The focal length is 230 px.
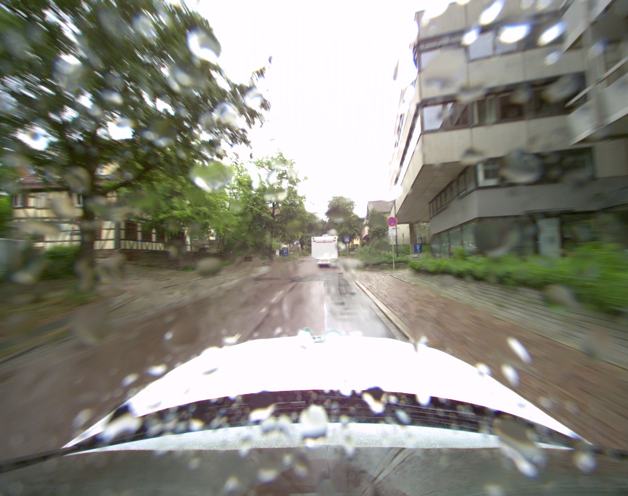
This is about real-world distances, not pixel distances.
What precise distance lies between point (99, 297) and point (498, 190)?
16823mm

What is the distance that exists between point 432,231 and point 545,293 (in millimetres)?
18045

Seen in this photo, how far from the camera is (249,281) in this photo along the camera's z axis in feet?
39.0

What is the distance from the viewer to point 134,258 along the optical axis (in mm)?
18320

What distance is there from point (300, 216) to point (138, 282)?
17.6 m

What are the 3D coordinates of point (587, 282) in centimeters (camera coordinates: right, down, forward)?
(411, 55, 359)

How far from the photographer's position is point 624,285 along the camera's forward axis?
10.8ft

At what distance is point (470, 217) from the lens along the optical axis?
13.1m

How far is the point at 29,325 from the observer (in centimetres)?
444

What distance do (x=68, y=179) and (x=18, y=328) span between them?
601 centimetres

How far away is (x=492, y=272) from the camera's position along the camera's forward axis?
18.3 feet

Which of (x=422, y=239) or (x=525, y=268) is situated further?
(x=422, y=239)

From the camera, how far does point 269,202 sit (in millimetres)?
25105

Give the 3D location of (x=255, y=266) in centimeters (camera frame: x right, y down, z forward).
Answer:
(-623, 190, 2309)

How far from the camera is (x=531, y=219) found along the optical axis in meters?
11.6

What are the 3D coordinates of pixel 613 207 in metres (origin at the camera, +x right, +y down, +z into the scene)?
(12.93, -1.71, 10.30)

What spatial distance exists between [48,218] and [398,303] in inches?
1008

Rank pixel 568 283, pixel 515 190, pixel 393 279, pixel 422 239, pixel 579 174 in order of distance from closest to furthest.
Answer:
pixel 568 283, pixel 393 279, pixel 515 190, pixel 579 174, pixel 422 239

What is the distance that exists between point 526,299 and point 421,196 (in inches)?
651

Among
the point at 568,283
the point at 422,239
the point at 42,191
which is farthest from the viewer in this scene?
the point at 422,239

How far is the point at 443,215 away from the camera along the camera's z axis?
58.7ft

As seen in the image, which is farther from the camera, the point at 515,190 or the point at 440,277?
the point at 515,190

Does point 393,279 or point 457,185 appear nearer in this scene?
point 393,279
